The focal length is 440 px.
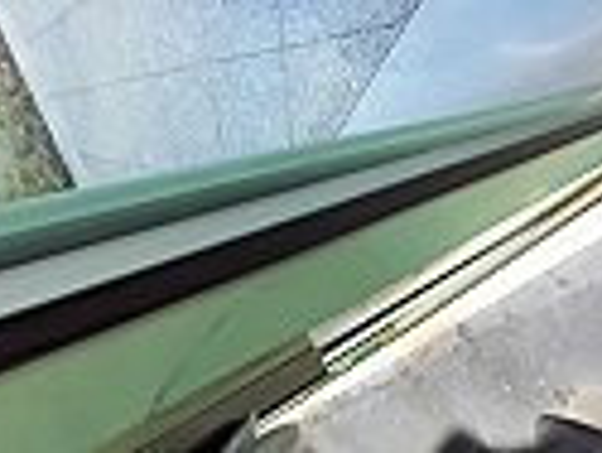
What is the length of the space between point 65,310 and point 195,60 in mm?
1413

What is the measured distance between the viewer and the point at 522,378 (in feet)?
3.646

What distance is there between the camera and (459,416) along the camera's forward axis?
1.330 meters

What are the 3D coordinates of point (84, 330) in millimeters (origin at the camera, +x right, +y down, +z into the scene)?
(-67, 32, 141)

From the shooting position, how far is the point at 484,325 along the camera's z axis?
1.168m

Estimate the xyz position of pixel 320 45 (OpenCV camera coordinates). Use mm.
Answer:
(50, -462, 1114)

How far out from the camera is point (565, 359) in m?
1.002

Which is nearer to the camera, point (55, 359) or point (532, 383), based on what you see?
point (55, 359)

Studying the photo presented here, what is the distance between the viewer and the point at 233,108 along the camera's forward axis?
1425mm

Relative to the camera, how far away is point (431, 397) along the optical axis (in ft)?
4.628

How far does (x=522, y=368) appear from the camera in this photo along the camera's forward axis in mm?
1105

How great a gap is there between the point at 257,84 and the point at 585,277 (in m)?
1.008

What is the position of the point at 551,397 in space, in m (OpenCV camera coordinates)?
(0.635, 0.436, 1.058)

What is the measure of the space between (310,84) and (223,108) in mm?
371

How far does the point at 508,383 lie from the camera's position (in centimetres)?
115.3

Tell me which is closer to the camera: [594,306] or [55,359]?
[55,359]

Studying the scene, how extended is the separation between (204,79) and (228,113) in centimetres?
12.7

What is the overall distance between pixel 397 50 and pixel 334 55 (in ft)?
0.552

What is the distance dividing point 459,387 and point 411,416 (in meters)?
0.293

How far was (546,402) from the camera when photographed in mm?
1071
